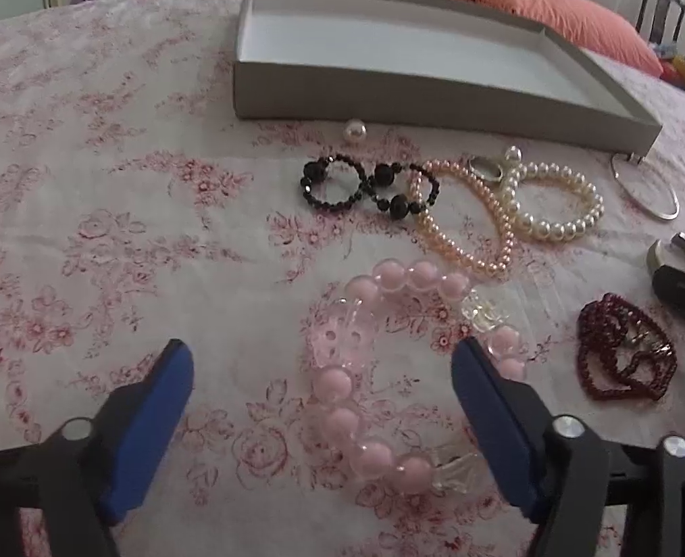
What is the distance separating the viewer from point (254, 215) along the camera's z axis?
0.170m

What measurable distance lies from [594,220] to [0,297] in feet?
0.950

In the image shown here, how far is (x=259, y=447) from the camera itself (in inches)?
4.56

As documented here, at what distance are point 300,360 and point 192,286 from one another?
48 mm

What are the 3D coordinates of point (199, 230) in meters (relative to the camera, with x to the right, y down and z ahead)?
(-0.058, -0.019, 0.160)

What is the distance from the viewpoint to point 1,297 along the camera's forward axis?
12.4 centimetres

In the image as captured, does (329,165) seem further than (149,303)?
Yes

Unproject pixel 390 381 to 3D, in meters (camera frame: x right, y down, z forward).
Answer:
(0.016, 0.035, 0.136)

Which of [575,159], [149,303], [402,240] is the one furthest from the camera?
[575,159]

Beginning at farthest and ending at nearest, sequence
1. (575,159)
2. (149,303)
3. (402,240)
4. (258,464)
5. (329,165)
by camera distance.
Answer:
(575,159), (329,165), (402,240), (149,303), (258,464)

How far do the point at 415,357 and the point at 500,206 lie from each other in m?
0.098

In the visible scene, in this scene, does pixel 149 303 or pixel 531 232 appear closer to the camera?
pixel 149 303

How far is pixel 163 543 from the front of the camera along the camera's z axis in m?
0.093

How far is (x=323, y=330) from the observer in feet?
0.452

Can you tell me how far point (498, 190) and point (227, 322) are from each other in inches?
5.86

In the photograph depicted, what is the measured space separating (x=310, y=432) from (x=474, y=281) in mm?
91

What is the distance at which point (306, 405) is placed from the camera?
0.416 ft

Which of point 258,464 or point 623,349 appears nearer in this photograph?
point 258,464

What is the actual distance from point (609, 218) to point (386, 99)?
15.1cm

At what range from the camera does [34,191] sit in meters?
0.157

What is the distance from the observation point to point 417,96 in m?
0.209

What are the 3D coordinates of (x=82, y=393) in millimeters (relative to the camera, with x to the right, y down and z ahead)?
(-84, 40, 113)

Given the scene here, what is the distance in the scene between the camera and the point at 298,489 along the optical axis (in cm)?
11.0
